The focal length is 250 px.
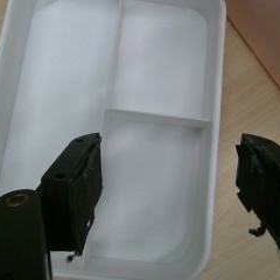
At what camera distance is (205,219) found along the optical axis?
166 mm

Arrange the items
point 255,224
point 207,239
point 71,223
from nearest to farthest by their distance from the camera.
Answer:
point 71,223, point 207,239, point 255,224

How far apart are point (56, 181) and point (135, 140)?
127 mm

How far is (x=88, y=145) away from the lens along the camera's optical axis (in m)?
0.092

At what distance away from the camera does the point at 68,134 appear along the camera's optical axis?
0.642 feet

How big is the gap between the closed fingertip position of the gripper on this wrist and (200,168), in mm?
81

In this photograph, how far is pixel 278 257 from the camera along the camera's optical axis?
18.4cm

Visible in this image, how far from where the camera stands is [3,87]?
18.4 centimetres

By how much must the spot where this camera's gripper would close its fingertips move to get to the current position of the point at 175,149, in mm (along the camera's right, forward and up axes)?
(14, 81, 0)

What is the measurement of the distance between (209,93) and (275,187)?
0.123 meters

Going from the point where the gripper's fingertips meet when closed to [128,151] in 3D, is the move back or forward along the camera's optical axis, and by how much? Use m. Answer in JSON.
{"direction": "forward", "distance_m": 0.081}

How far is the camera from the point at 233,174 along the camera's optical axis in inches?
7.62

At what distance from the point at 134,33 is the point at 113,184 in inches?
4.89

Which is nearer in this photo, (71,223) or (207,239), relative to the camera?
(71,223)

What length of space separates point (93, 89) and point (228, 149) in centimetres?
11.6

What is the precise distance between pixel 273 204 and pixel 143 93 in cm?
14.1

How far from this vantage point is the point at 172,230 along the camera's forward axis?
0.185m

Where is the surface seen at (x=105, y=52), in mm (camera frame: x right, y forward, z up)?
(-28, 206, 71)

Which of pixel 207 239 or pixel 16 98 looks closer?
pixel 207 239

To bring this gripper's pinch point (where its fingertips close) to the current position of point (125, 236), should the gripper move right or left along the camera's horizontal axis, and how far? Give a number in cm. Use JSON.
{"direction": "left", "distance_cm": 2.4}

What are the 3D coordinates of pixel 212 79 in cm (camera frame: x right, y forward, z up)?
(5.4, 18.5, 4.4)

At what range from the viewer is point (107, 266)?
0.175 meters

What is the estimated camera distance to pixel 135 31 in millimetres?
210

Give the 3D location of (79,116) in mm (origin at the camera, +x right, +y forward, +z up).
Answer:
(-46, 198, 19)

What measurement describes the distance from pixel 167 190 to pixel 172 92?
77 mm

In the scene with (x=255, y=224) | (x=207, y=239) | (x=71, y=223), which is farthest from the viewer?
(x=255, y=224)
